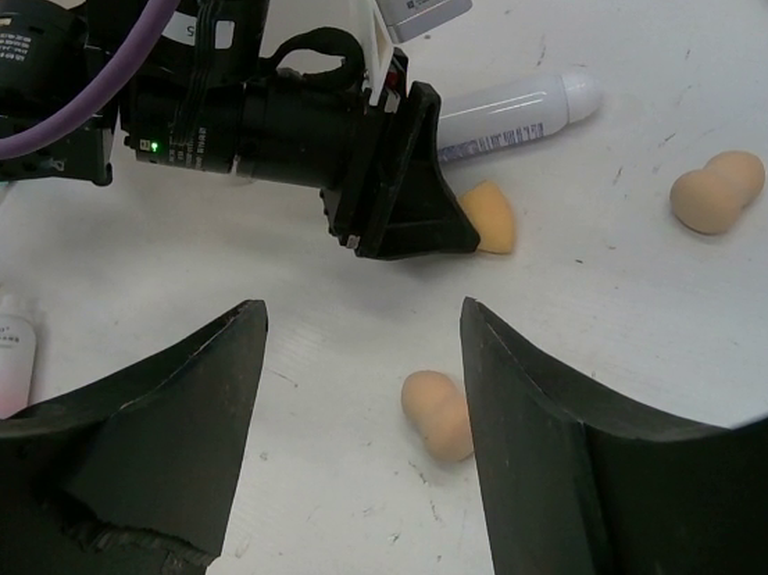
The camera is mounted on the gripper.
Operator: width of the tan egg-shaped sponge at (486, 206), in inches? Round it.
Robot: 1
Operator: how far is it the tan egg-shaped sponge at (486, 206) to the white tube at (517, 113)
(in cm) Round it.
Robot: 8
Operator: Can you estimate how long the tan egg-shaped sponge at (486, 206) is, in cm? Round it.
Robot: 5
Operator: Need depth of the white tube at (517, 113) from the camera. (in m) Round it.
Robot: 0.37
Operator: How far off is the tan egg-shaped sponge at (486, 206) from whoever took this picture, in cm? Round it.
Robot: 35
